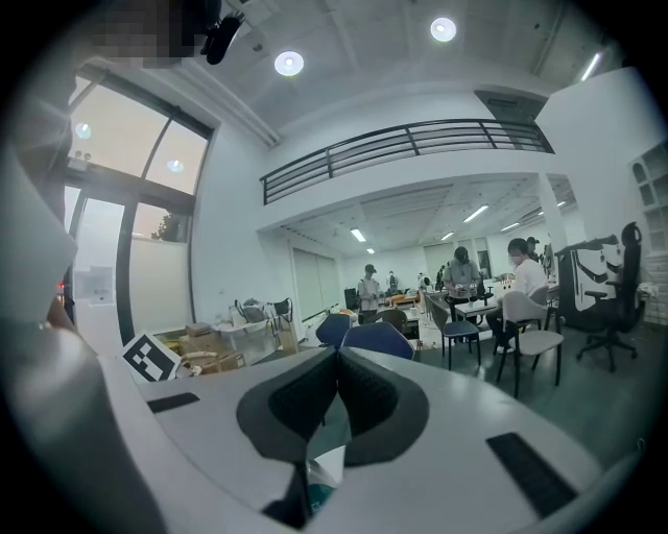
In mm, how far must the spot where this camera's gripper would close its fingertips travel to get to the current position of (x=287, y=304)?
2794

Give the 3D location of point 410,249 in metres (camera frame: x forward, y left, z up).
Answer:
(7.102, -3.584, 0.863)

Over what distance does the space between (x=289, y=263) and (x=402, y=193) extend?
3.253 meters

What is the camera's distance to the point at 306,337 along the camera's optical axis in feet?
13.327

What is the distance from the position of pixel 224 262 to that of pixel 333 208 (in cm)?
221.1

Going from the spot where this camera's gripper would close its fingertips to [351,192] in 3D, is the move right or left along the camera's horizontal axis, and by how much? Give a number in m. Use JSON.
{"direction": "right", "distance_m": 0.268}

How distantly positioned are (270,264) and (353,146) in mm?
3156

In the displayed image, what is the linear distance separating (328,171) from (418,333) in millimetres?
3308

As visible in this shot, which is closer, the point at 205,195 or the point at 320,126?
the point at 205,195

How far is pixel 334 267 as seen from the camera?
7212 millimetres

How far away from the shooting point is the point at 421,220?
448.2cm

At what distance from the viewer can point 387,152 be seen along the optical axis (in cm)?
254.0

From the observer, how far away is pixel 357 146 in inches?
105.58

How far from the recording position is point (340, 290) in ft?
24.805

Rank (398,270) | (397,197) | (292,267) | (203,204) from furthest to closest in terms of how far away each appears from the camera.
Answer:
(398,270), (292,267), (397,197), (203,204)

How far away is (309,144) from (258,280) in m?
3.373

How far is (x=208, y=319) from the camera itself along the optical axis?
6.739ft

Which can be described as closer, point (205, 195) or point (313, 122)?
point (205, 195)

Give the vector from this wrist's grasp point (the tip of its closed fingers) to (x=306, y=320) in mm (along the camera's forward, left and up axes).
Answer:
(4572, 901, -1583)

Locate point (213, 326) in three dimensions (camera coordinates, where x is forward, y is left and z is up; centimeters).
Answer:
(184.1, 174.6, -84.6)

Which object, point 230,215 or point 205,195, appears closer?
point 205,195

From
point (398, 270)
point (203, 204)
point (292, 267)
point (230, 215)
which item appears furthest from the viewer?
point (398, 270)

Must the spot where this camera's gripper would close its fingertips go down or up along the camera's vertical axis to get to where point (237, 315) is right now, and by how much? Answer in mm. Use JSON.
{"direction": "down", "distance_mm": 614}

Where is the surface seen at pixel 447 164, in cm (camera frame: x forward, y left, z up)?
(200.8, -184.4, 171.7)

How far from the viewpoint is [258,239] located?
10.751 ft

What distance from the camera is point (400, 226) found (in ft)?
16.143

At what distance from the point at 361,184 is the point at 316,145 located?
179.7 centimetres
